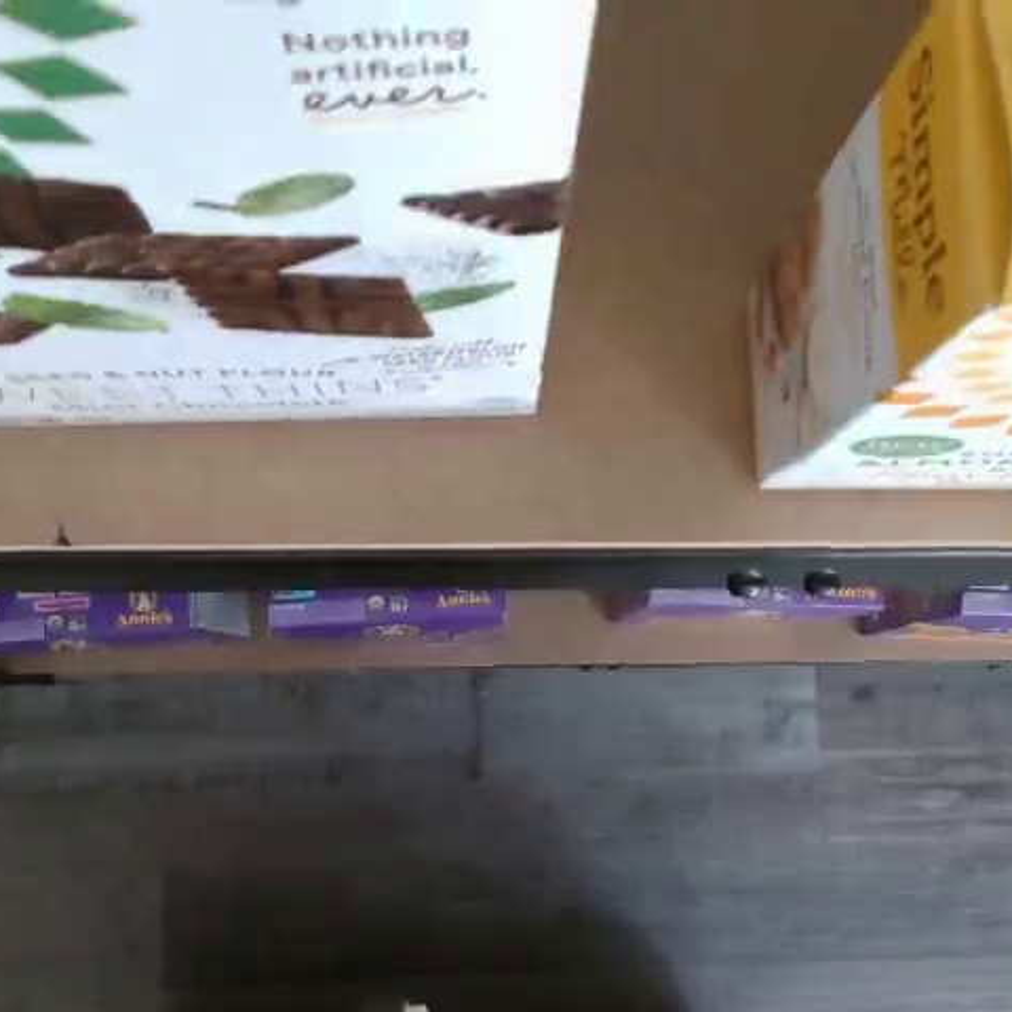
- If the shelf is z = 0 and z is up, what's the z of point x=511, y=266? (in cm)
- 10.2cm
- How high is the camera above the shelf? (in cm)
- 28.3cm
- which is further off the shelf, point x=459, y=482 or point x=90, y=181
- point x=90, y=181
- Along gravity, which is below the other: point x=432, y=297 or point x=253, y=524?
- point x=253, y=524
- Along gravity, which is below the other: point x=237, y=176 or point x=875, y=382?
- point x=875, y=382
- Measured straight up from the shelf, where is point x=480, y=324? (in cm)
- 7.4cm
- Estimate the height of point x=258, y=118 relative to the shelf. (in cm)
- 15.2cm
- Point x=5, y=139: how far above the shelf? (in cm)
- 14.9cm
